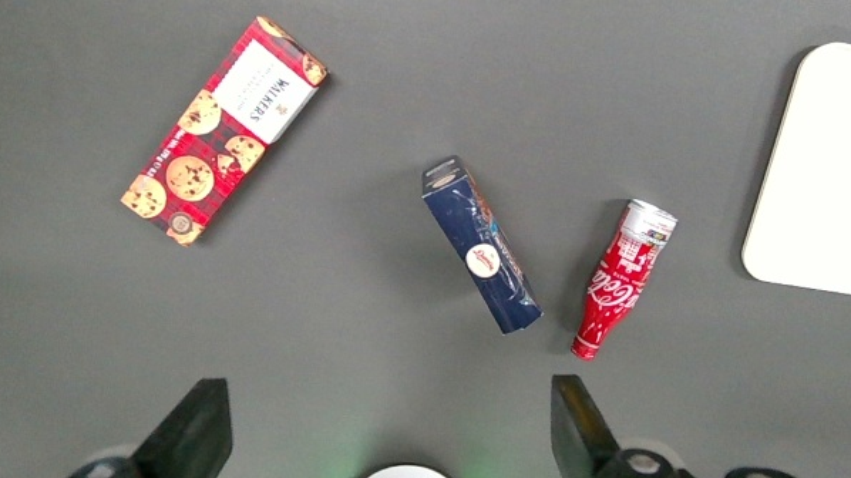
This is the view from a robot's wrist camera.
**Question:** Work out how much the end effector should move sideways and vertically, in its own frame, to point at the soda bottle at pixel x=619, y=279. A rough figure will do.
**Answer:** 20 cm to the right; 8 cm down.

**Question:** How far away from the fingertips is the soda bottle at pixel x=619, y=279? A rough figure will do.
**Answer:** 42 cm.

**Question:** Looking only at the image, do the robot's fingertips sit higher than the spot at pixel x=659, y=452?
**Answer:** Yes.

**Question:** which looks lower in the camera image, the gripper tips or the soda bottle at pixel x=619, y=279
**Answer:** The gripper tips.

